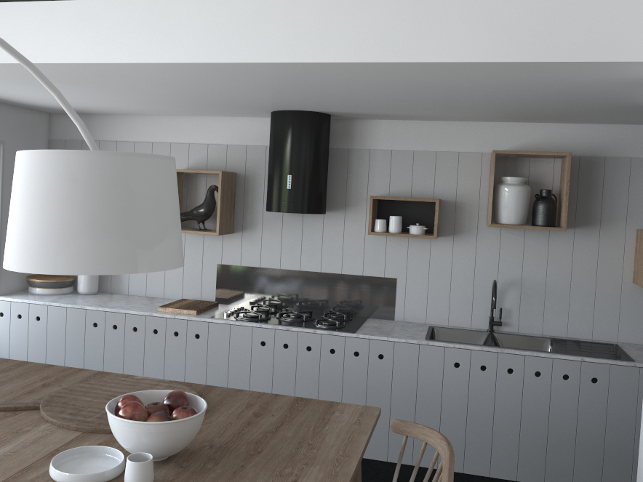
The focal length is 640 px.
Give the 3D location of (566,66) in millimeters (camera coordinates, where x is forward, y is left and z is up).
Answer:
(2506, -948, 679)

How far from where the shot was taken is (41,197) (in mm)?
1473

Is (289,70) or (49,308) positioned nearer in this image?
(289,70)

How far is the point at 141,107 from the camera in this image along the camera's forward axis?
4445 millimetres

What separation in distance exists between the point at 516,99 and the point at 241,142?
83.4 inches

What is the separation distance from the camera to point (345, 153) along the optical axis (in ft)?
14.9

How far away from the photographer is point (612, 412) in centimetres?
372

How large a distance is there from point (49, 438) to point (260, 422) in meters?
0.73

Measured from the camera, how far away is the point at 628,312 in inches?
166

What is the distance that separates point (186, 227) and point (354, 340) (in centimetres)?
165

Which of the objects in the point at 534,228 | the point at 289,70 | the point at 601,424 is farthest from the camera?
the point at 534,228

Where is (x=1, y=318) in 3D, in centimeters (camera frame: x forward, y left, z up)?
(460, 231, -56)

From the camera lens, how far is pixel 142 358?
4.37m

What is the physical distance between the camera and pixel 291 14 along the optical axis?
2.65 m

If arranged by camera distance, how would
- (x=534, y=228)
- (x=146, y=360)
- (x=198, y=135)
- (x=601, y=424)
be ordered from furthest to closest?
(x=198, y=135), (x=146, y=360), (x=534, y=228), (x=601, y=424)

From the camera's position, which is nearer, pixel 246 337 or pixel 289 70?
pixel 289 70

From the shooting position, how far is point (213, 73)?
300cm

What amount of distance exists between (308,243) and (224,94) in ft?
4.59

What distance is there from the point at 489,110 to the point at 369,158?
100 cm

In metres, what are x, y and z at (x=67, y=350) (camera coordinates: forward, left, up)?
(4.50, 1.79, -0.77)

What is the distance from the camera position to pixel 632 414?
146 inches

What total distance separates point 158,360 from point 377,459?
1.58 metres
